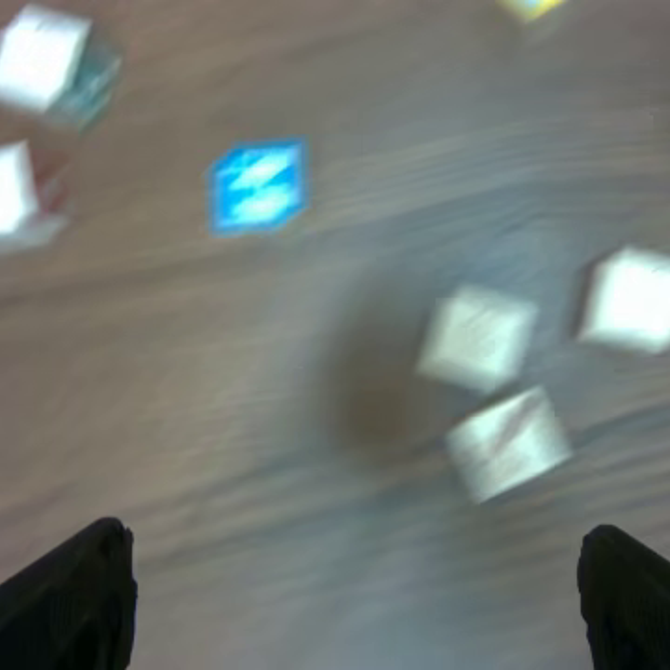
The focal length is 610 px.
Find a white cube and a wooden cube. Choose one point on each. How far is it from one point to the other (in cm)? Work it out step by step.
White cube: at (507, 445), depth: about 22.5 cm
Wooden cube: at (639, 317), depth: about 22.1 cm
Gap across the image: about 6.8 cm
Depth gap = 22.5 - 22.1 = 0.4 cm
Total distance = sqrt(gap across the image^2 + depth gap^2) = sqrt(6.8^2 + 0.4^2) = 6.8 cm
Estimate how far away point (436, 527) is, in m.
0.26
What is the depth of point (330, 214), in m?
0.26
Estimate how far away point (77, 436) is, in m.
0.27
